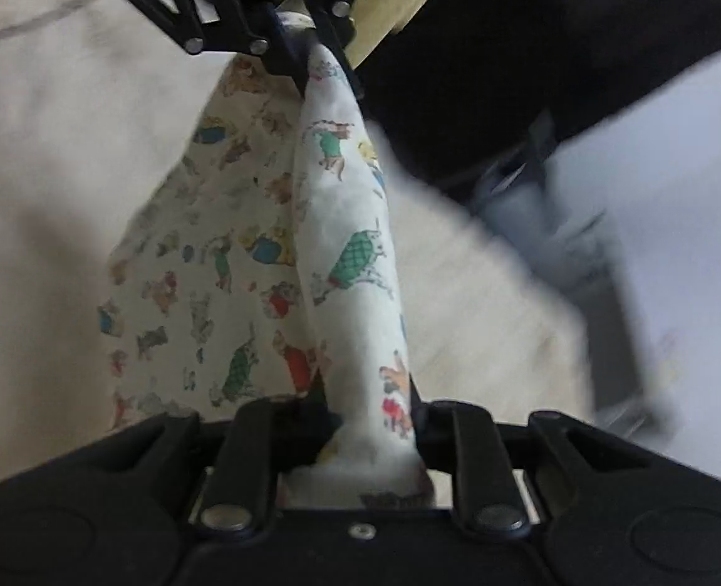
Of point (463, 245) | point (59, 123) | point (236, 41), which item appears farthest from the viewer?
point (463, 245)

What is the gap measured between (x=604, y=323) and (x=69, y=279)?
6.787ft

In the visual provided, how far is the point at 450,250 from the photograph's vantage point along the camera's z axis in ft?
3.297

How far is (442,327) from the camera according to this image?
0.844 m

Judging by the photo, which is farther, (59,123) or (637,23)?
(637,23)

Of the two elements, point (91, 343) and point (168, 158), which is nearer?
point (91, 343)

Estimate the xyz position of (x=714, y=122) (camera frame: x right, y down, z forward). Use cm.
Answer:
(185.2, -87.1, 178.9)

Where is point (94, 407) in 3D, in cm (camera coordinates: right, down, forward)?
(-23.0, 10.1, 34.9)

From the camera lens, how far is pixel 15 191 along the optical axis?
351mm

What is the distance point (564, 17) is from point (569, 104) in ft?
1.399

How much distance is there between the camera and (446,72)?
1.711 meters

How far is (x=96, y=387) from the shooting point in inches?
14.16

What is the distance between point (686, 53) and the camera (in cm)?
151.0

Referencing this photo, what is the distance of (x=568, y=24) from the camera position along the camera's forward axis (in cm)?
149.0

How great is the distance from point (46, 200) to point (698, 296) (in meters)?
2.361

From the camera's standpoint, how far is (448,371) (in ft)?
2.615

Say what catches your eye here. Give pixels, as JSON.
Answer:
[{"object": "garment", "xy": [223, 266]}]

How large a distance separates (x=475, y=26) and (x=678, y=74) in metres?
1.040
